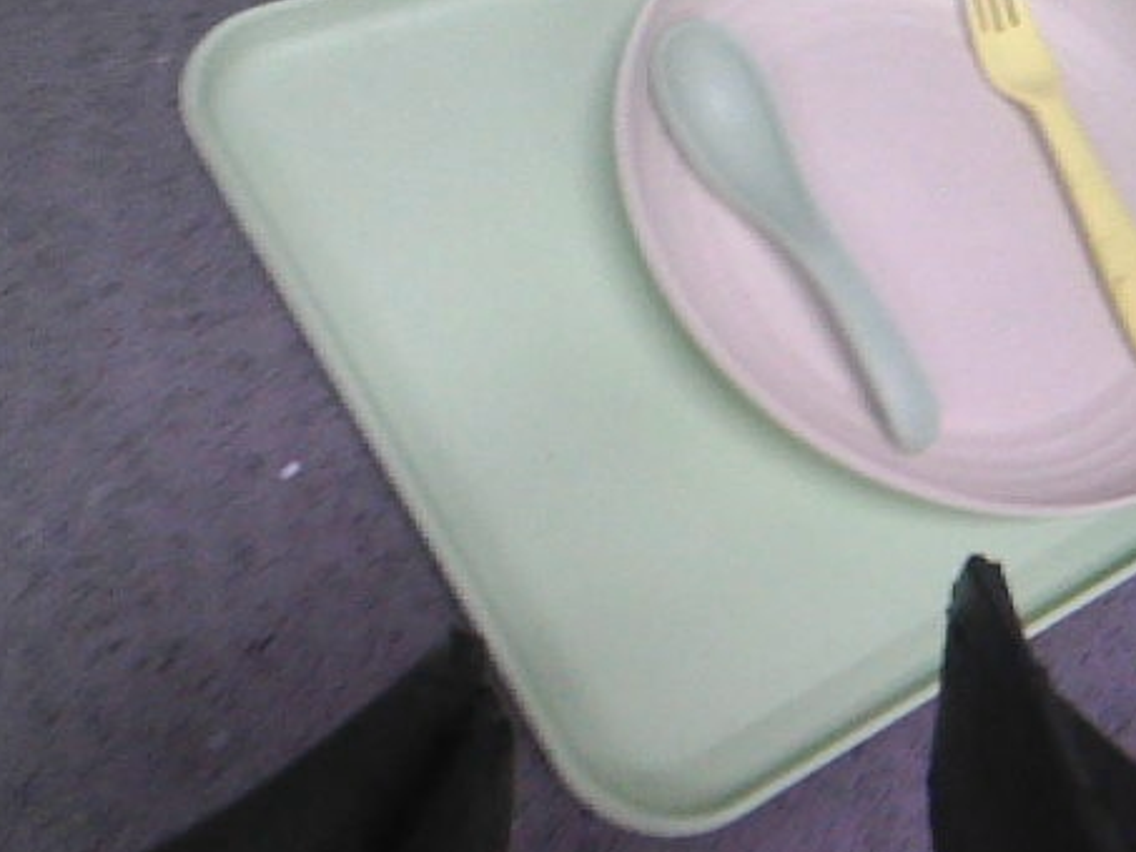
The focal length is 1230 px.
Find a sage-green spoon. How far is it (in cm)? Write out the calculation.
Position in the image: (713, 96)
Edge pixels: (671, 25), (908, 450)
Span in the image = sqrt((908 - 671)**2 + (450 - 25)**2) = 487 px
Actual span ~ 14.7 cm
Distance = focal length * actual span / span in the image = 1230 * 14.7 / 487 = 37.1 cm
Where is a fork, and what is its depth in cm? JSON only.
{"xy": [1014, 56], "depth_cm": 43.8}
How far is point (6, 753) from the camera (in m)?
0.286
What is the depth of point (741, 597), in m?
0.343
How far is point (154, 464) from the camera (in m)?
0.317
